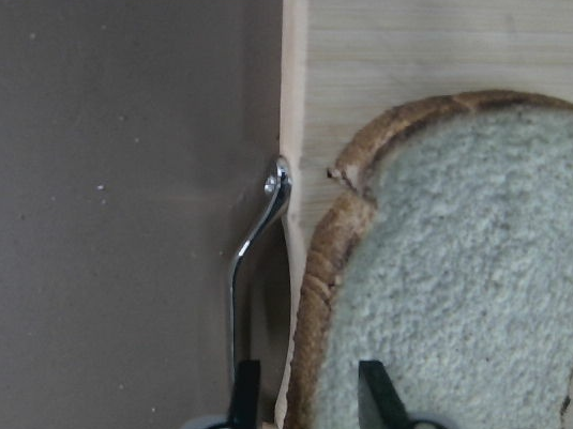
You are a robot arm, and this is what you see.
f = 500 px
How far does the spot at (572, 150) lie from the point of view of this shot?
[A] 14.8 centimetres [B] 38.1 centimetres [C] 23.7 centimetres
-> [A]
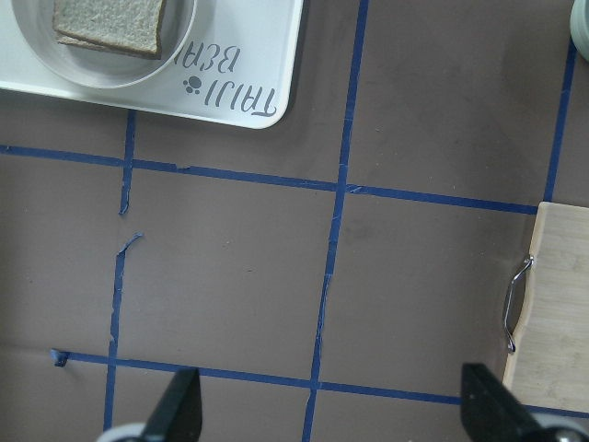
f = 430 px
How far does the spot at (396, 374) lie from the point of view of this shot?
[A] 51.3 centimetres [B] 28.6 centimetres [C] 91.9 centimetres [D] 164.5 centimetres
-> [A]
